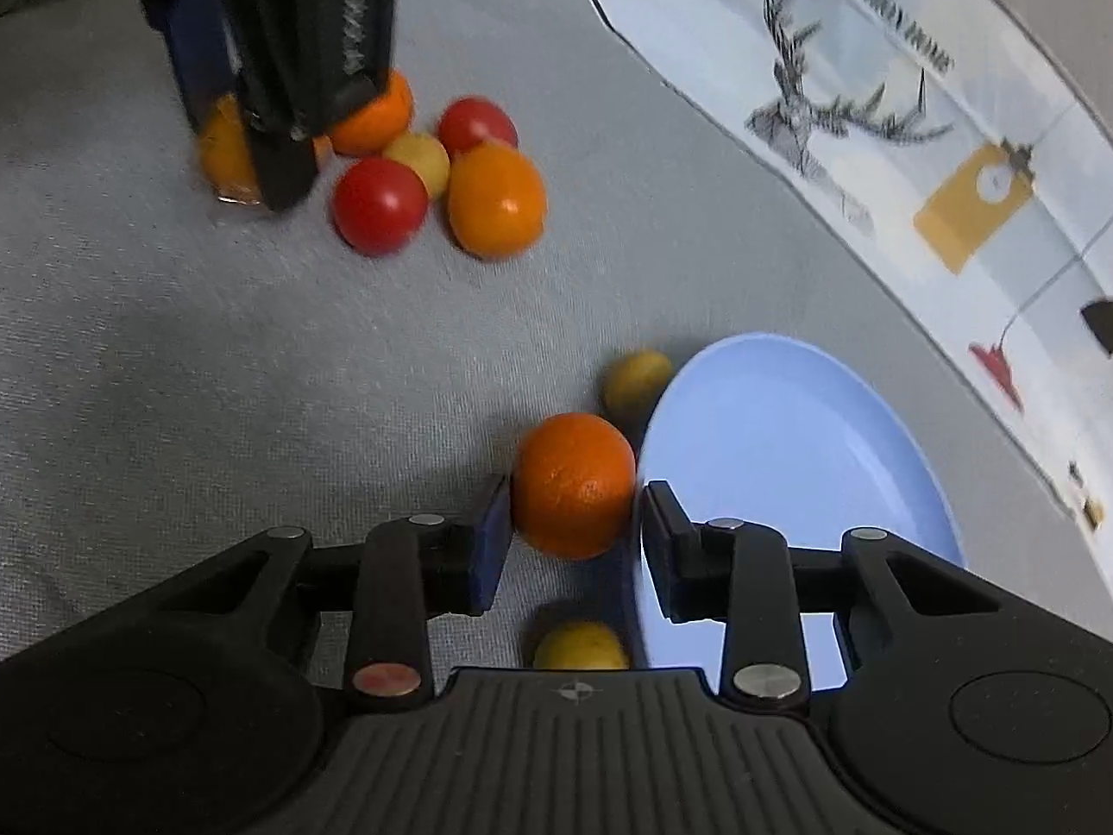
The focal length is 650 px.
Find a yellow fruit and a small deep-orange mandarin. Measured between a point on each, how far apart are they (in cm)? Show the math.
Yellow fruit: pixel (581, 649), depth ~ 14.9 cm
Small deep-orange mandarin: pixel (576, 485), depth ~ 13.2 cm
Difference across the image ~ 4.7 cm
Depth difference = 14.9 - 13.2 = 1.7 cm
Distance = sqrt(difference across the image**2 + depth difference**2) = sqrt(4.7**2 + 1.7**2) = 5.0 cm
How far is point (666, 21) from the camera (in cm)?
42.3
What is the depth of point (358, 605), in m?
0.072
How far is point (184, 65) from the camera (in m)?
0.151
